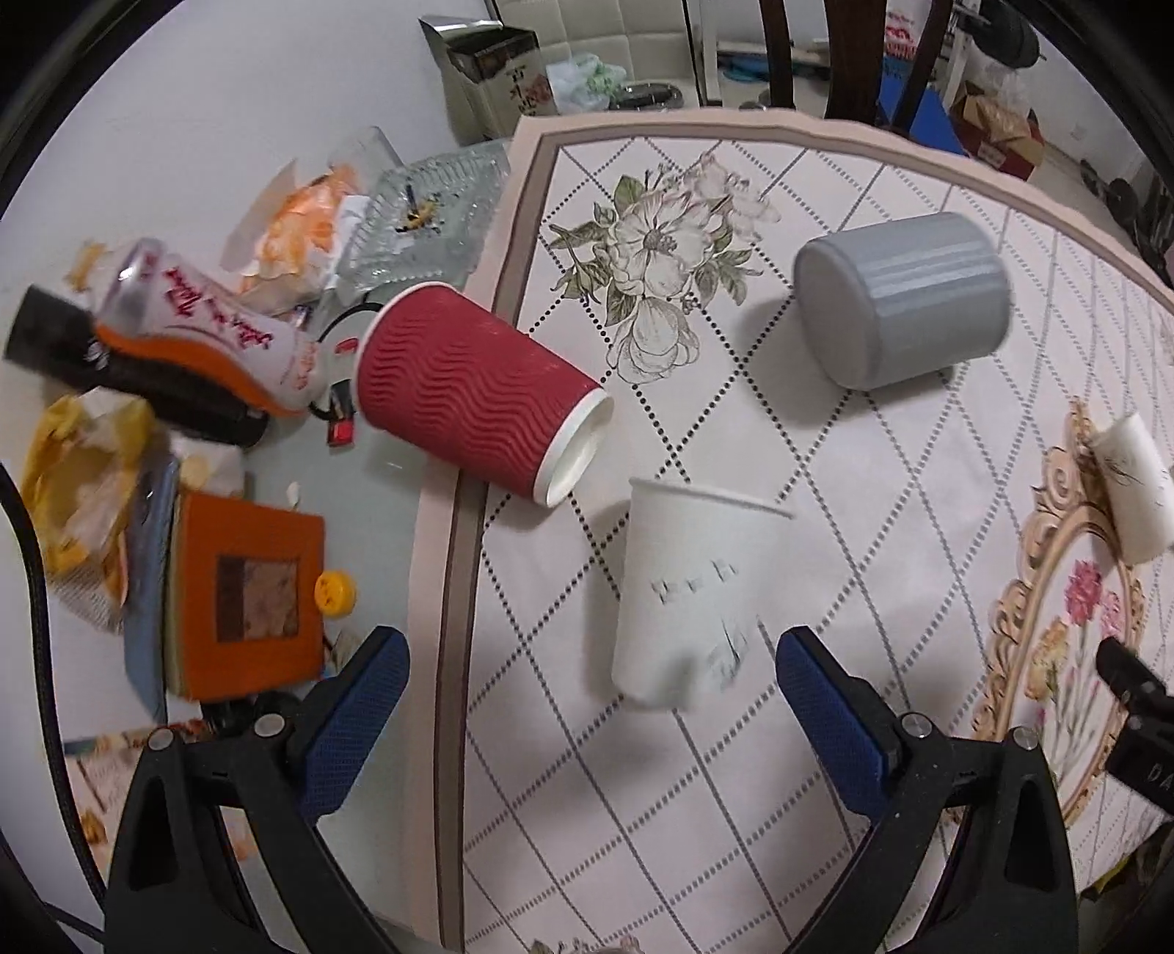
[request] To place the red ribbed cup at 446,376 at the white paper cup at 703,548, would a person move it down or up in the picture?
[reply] down
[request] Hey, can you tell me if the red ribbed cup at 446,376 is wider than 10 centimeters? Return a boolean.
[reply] False
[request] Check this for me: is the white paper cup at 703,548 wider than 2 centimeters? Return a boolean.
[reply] True
